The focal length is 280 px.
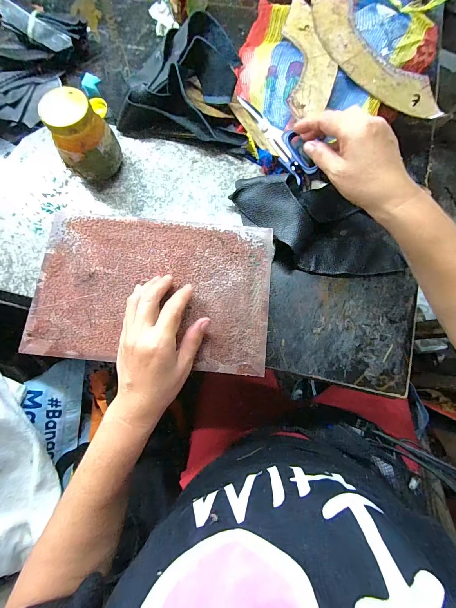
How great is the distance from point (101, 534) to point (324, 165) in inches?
16.92

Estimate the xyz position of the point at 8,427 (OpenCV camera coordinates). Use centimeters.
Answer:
(-36.5, 20.5, 46.3)

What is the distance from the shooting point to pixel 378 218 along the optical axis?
0.276m

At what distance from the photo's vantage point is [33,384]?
20.49 inches

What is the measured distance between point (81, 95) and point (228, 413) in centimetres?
54.2

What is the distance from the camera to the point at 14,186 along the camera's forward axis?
1.302 ft

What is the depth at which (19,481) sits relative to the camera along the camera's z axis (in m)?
0.496

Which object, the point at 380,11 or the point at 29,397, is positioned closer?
the point at 380,11

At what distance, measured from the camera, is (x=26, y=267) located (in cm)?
36.5

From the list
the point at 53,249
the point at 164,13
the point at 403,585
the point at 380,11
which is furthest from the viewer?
the point at 164,13

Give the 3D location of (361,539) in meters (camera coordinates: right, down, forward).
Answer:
(0.095, 0.169, 0.200)

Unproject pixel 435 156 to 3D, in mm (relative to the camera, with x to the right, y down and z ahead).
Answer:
(965, -685, 1297)

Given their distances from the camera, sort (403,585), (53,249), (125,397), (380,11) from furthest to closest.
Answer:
1. (380,11)
2. (53,249)
3. (125,397)
4. (403,585)

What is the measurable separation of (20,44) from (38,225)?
0.348 m

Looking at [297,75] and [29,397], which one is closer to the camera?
[297,75]

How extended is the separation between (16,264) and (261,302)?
0.324m

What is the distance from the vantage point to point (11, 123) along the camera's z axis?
0.412 metres

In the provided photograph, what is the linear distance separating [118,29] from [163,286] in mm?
495

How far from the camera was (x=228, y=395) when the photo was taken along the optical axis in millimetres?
570

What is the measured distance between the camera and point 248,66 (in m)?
0.424

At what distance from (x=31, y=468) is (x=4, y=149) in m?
0.542

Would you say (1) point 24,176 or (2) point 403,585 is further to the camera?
(1) point 24,176

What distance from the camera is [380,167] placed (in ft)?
0.847
